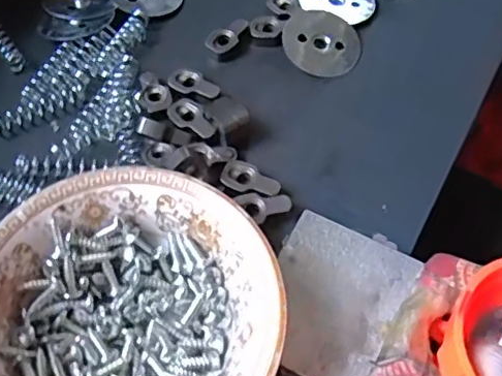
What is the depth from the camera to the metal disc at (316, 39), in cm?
34.8
